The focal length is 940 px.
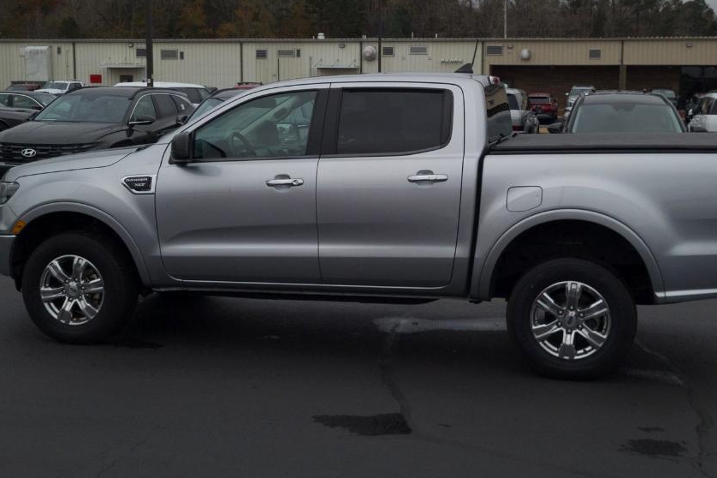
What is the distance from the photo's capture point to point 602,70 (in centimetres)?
5495

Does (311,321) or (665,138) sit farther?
(311,321)

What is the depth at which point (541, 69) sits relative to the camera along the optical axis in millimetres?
55423

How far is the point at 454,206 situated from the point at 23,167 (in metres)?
3.34

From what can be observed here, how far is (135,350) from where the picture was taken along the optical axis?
684 cm

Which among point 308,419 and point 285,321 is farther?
point 285,321

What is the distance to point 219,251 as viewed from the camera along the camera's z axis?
6488mm

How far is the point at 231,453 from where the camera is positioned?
484cm

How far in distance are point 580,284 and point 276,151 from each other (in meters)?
2.25

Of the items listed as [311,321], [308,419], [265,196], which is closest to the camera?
[308,419]

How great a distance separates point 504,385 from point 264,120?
2.45 metres

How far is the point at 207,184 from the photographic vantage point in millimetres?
6489

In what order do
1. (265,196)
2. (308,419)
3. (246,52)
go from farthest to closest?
(246,52) → (265,196) → (308,419)

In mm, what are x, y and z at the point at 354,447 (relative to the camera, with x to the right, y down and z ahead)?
(-20, 1087, 4929)

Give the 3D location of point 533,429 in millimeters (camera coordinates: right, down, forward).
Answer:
(966, 1051, 5186)

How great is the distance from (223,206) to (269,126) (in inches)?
25.8

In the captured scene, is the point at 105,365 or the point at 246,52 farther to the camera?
the point at 246,52

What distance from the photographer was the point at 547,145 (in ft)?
20.1

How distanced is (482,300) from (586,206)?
3.03 ft

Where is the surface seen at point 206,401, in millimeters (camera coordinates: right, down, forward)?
(-911, 974, 5695)

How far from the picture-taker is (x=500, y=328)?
7.47 meters

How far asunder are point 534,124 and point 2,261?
64.9 ft

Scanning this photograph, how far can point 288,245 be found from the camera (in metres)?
6.36
